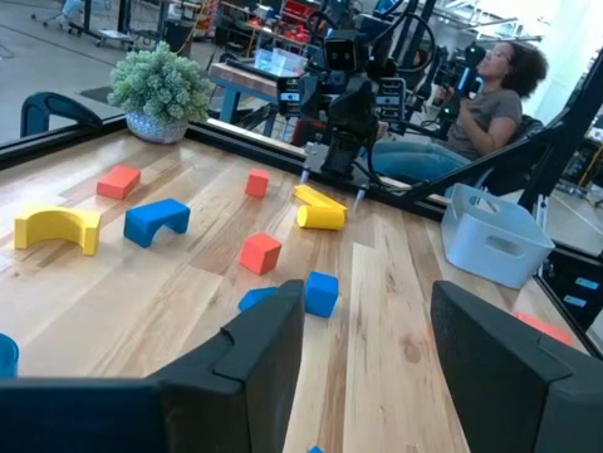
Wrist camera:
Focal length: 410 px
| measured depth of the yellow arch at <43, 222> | 0.359 m |
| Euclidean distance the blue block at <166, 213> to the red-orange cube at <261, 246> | 0.103 m |
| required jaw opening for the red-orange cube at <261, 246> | 0.037 m |
